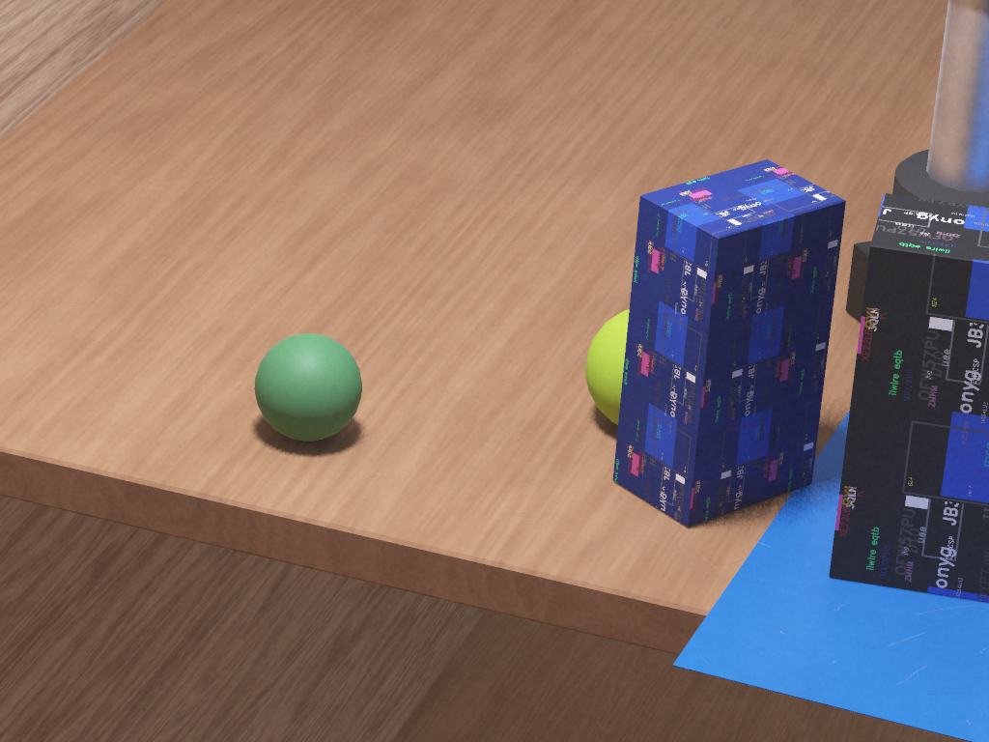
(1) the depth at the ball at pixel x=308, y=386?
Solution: The depth of the ball at pixel x=308, y=386 is 2.2 m.
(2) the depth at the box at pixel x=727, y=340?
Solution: The depth of the box at pixel x=727, y=340 is 2.1 m.
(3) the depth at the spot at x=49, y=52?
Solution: The depth of the spot at x=49, y=52 is 2.6 m.
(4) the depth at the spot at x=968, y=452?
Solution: The depth of the spot at x=968, y=452 is 2.0 m.
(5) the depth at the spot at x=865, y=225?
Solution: The depth of the spot at x=865, y=225 is 2.5 m.
